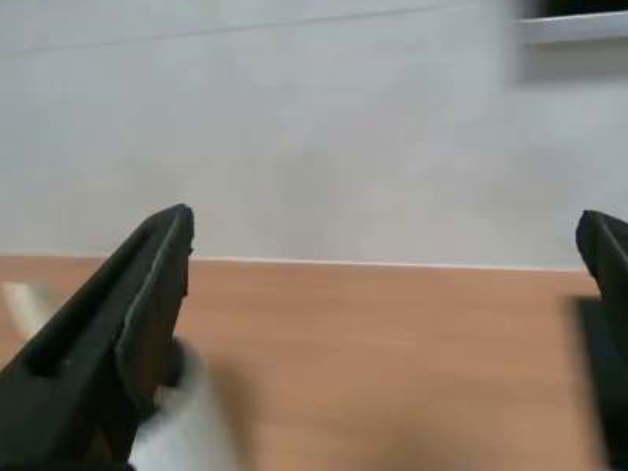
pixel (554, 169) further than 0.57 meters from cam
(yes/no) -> yes
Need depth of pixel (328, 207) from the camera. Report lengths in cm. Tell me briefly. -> From the lens, pixel (328, 207) is about 90.9 centimeters away.
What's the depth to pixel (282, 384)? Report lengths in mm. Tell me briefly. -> Pixel (282, 384) sits 679 millimeters from the camera.
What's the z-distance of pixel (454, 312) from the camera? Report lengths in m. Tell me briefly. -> The z-distance from the camera to pixel (454, 312) is 0.759 meters.
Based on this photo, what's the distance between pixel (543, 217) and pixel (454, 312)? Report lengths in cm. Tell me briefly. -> The real-world distance between pixel (543, 217) and pixel (454, 312) is approximately 22.2 centimeters.
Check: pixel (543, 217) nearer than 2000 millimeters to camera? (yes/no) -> yes
